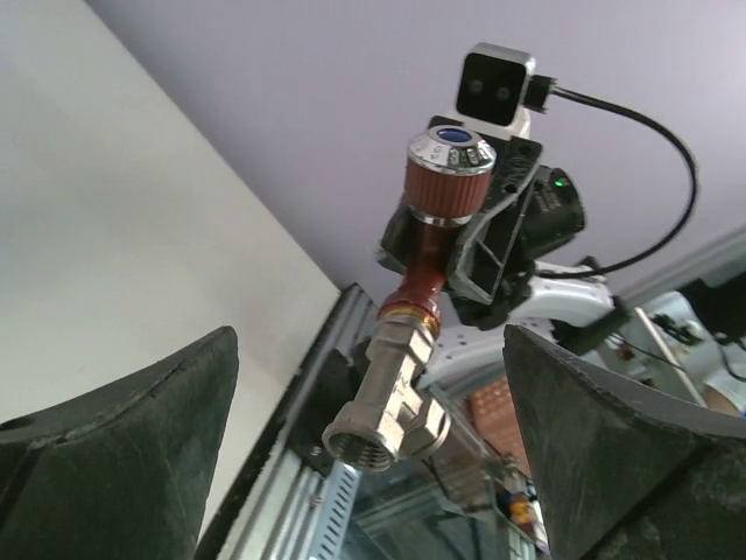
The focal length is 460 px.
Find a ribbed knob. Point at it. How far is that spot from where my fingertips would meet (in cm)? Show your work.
Where the fingertips would meet: at (369, 337), depth: about 14.9 cm
Ribbed knob: at (451, 162), depth: about 18.5 cm
Forward = object depth - fingertip depth = 18.5 - 14.9 = 3.6 cm
Right of the fingertips: about 3.3 cm
Down from the fingertips: about -6.7 cm
Total distance = sqrt(forward^2 + right^2 + down^2) = sqrt(3.6^2 + 3.3^2 + (-6.7)^2) = 8.3 cm
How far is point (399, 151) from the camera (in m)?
0.764
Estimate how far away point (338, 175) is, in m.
0.800
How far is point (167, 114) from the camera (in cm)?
70.0
